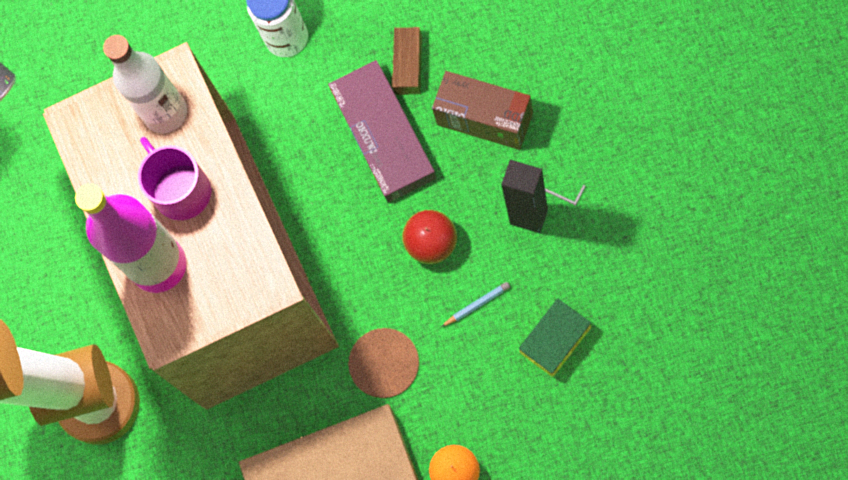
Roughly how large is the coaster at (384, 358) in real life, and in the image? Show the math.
Physical size ~ 9.9 cm
Endpoints: (384, 328), (384, 397)
Apparent size = 397 - 328 = 69 px
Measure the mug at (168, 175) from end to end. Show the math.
Physical size ~ 10.8 cm
Endpoints: (144, 148), (201, 211)
Apparent size = sqrt((201 - 144)**2 + (211 - 148)**2) = 85 px
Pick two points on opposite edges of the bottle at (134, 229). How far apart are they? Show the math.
Physical size ~ 7.1 cm
Endpoints: (107, 257), (150, 214)
Apparent size = sqrt((150 - 107)**2 + (257 - 214)**2) = 61 px
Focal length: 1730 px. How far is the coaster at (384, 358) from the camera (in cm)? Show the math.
Distance = focal length * physical size / apparent size = 1730 * 9.9 / 69 = 248.2 cm
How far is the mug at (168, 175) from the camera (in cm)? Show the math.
Distance = focal length * physical size / apparent size = 1730 * 10.8 / 85 = 219.8 cm
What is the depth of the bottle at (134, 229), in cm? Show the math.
Distance = focal length * physical size / apparent size = 1730 * 7.1 / 61 = 201.4 cm
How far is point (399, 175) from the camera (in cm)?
249.0
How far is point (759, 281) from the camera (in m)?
2.43
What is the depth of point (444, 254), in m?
2.44
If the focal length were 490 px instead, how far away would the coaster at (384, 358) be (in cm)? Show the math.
Distance = focal length * physical size / apparent size = 490 * 9.9 / 69 = 70.3 cm
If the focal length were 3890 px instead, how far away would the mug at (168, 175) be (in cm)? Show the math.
Distance = focal length * physical size / apparent size = 3890 * 10.8 / 85 = 494.3 cm
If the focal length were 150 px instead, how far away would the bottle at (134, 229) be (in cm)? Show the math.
Distance = focal length * physical size / apparent size = 150 * 7.1 / 61 = 17.5 cm
